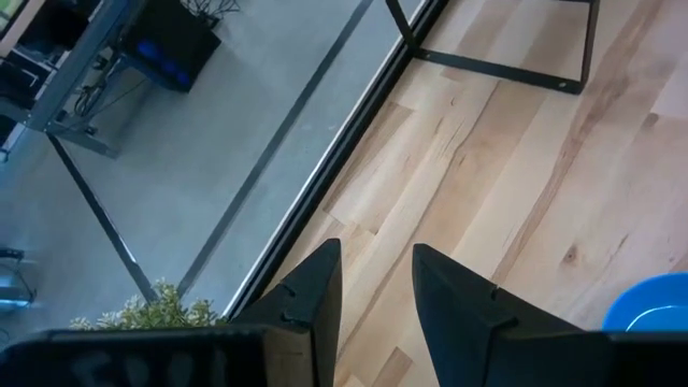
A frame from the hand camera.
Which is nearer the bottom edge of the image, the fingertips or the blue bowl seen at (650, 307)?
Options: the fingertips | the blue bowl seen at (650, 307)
the blue bowl seen at (650, 307)
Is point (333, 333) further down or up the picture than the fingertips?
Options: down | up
down
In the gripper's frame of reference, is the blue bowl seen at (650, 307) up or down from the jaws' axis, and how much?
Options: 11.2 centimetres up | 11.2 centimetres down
11.2 centimetres down
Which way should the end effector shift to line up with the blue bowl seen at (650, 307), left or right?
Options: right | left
right
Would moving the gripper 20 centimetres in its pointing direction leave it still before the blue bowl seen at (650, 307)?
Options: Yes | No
No
